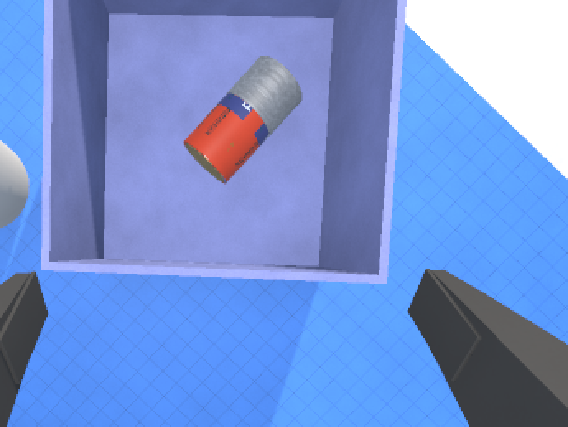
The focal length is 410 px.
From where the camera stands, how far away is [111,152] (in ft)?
0.778

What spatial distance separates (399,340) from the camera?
10.38 inches

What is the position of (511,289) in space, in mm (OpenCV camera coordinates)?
(132, 49, 279)

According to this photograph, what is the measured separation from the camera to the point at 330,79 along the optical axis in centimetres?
26.5

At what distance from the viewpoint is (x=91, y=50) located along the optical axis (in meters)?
0.208

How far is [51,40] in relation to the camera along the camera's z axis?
0.155 meters

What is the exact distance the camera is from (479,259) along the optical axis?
27.7 centimetres

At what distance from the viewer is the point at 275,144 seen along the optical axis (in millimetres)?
257

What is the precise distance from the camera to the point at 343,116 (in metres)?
0.234
